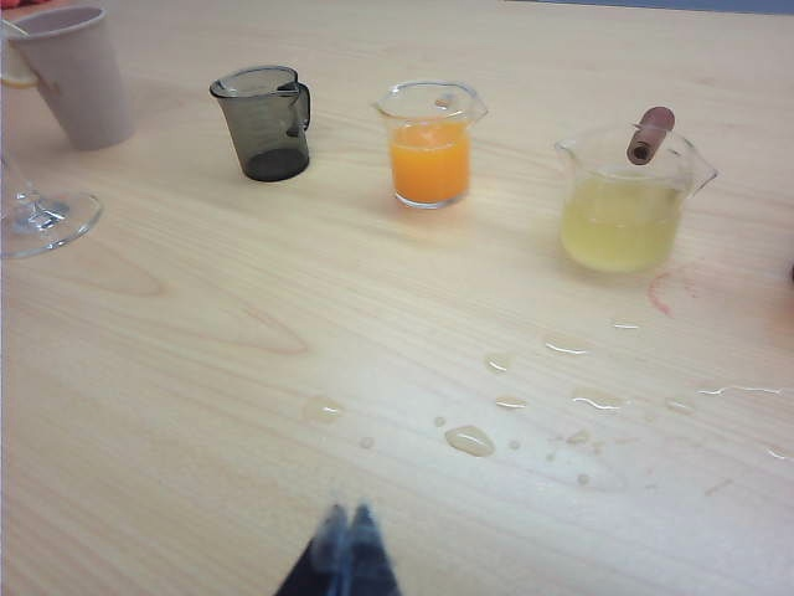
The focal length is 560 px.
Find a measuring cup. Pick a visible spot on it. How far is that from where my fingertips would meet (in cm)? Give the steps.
Where the fingertips would meet: at (351, 516), depth ~ 9.6 cm
Measuring cup: at (622, 211), depth ~ 27.6 cm
Forward = object depth - fingertip depth = 27.6 - 9.6 = 18.0 cm
Right of the fingertips ~ 11.5 cm
Down from the fingertips ~ -7.8 cm
Straight-line distance = sqrt(forward**2 + right**2 + down**2) = sqrt(18.0**2 + 11.5**2 + (-7.8)**2) = 22.7 cm
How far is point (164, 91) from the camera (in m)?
0.555
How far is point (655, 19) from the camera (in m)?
0.584
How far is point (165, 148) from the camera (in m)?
0.458
